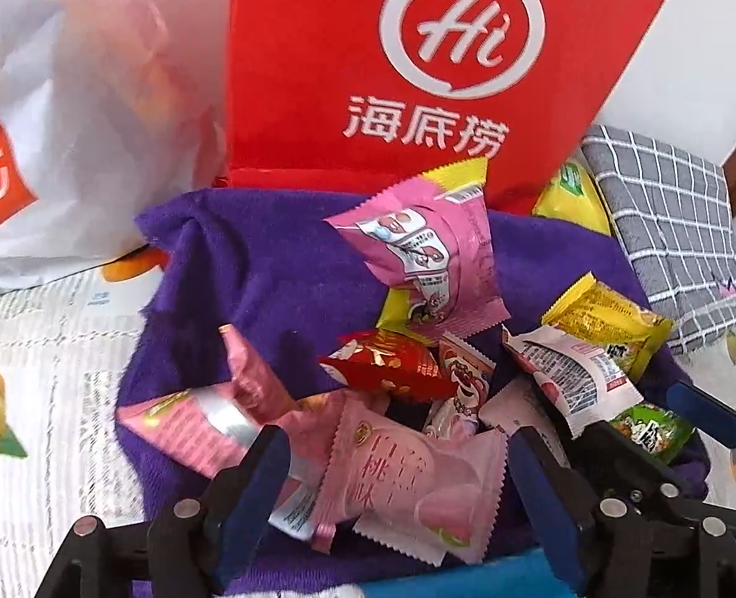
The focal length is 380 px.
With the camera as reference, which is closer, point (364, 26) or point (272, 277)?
point (364, 26)

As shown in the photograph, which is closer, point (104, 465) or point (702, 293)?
point (104, 465)

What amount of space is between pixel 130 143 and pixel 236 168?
0.224 feet

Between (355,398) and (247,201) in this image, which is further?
(247,201)

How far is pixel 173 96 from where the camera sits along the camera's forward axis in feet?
0.577

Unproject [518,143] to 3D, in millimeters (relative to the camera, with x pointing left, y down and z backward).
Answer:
(-92, -100, -212)

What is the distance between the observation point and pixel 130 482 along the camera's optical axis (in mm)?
142

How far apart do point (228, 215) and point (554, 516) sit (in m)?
0.216

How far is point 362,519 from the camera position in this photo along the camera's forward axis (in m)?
0.133

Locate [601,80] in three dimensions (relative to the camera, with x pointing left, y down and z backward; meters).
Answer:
(-0.137, -0.139, -0.171)

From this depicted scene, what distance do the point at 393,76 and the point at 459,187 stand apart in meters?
0.069

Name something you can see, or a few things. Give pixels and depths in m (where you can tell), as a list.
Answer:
- desk [21, 349]
- red bag [406, 41]: 0.153 m

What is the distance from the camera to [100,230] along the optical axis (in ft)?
0.585

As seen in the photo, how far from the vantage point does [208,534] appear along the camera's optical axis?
6.3 centimetres

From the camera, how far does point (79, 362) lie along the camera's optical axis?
16.9 centimetres

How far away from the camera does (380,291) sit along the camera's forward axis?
0.233 m

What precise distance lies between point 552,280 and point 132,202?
293 millimetres

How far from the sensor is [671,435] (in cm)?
15.4
